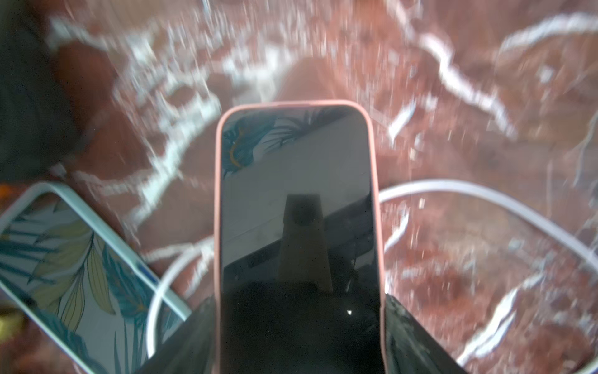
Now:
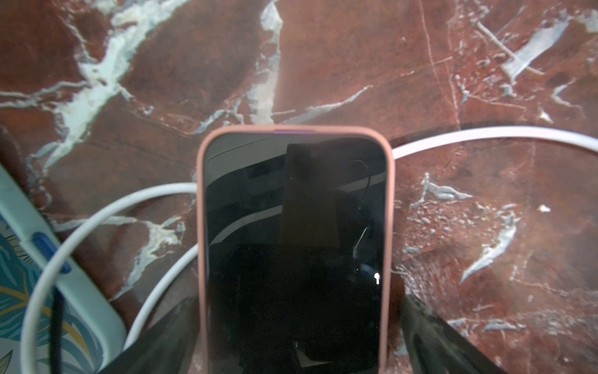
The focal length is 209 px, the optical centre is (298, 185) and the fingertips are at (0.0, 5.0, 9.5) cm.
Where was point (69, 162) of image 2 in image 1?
[150, 220]
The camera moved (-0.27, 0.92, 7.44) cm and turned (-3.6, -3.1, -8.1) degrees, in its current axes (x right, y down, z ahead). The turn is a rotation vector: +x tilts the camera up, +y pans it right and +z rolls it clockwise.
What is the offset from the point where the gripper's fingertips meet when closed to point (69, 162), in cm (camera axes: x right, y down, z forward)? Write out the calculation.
In image 1: (150, 220)
Lens distortion: small
Without the rotation = (150, 220) rotated by (3.6, 3.1, 8.1) degrees = (165, 186)
Disparity in x = 165 - 69 = 96 px
Pixels from centre = 165 - 298 = -133 px
Depth = (focal length * move right - pixels from centre * move ahead) / disparity = (209 * (-0.27) - (-133) * 7.44) / 96 = (-56.43 - (-989.52)) / 96 = 933.09 / 96 = 9.7 cm
Right of the camera = (x - centre x) * depth / focal length = (69 - 298) * 9.7 / 209 = -10.6 cm
Down from the camera = (y - centre y) * depth / focal length = (162 - 185) * 9.7 / 209 = -1.1 cm
Offset = (right, down, depth) - fingertips = (-10.6, -1.1, 9.7) - (0.0, 5.0, 9.5) = (-10.6, -6.1, 0.2) cm
Between the fingers? no
